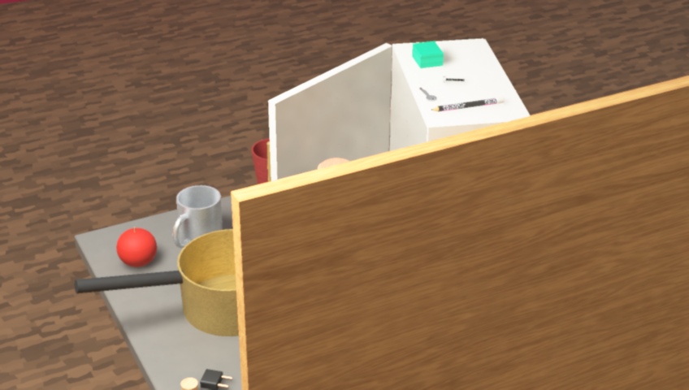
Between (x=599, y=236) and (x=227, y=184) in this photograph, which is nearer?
(x=599, y=236)

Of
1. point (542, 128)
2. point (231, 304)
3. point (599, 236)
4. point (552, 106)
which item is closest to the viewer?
point (542, 128)

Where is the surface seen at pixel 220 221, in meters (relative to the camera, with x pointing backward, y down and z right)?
(-2.087, 0.047, -0.220)

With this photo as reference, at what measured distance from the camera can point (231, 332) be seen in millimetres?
1892

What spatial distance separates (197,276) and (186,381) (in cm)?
26.4

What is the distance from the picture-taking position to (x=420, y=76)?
1.990 metres

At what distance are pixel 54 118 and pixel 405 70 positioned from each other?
2.233 metres

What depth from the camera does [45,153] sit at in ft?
12.370

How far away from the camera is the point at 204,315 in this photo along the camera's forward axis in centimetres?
188.3

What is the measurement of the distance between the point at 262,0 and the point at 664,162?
11.648 feet

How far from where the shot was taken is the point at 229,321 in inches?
73.96

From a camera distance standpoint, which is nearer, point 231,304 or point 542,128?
point 542,128

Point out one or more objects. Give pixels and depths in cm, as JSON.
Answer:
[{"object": "block", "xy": [427, 54], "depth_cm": 200.3}, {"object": "mug", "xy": [197, 214], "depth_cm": 204.3}]

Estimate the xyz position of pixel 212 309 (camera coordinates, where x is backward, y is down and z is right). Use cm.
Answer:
(-186.8, 18.2, -21.0)

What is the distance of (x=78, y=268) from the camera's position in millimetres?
3252

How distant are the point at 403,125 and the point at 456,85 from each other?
0.783 ft

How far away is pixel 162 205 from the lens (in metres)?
3.518

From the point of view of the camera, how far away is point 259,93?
412.2 cm
